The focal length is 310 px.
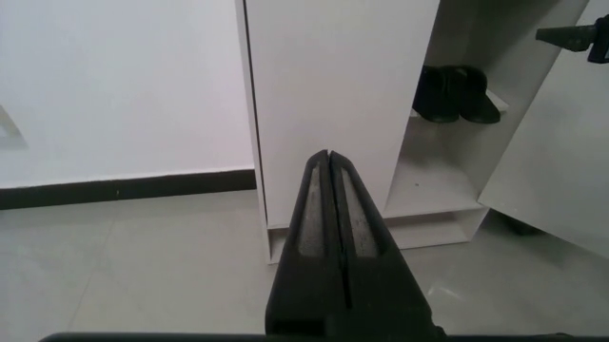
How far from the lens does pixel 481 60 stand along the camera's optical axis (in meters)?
0.619

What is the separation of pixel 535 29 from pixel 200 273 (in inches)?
30.11

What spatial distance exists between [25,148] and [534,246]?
3.958 feet

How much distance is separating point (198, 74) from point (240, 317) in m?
0.499

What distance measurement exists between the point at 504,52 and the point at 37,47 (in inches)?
34.05

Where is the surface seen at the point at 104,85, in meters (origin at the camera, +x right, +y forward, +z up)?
(-0.404, 0.625, 0.180)

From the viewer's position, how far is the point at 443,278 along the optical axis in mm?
678

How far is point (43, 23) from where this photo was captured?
21.62 inches

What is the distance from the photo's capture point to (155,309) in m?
0.608

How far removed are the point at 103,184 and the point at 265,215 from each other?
46.4cm

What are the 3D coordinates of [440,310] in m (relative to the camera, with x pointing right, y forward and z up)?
(0.282, 0.622, -0.279)

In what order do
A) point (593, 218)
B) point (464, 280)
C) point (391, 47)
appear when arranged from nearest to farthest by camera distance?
1. point (391, 47)
2. point (593, 218)
3. point (464, 280)

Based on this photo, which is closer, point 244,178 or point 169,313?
point 169,313

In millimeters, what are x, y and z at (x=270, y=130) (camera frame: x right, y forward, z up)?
(-45, 450, 63)

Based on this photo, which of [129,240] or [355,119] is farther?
[129,240]

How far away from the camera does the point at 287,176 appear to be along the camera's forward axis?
1.679 ft

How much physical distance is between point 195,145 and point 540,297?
2.769 ft

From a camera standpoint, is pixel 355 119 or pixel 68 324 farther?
pixel 68 324

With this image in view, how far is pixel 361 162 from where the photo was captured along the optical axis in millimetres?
517

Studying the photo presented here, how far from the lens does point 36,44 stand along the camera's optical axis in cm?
56.6

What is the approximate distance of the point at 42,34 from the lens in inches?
21.99

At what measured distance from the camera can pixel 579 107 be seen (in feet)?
1.496

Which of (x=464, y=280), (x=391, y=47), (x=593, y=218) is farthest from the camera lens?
(x=464, y=280)
